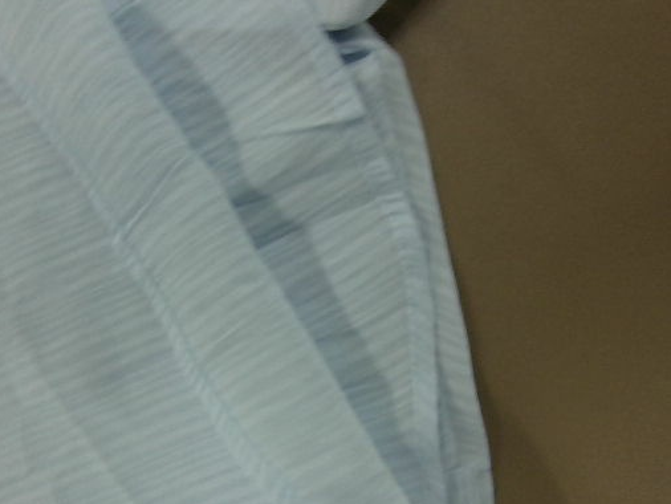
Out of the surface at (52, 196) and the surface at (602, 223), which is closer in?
surface at (602, 223)

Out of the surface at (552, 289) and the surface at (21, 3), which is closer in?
surface at (552, 289)

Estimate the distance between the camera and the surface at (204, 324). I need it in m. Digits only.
0.228

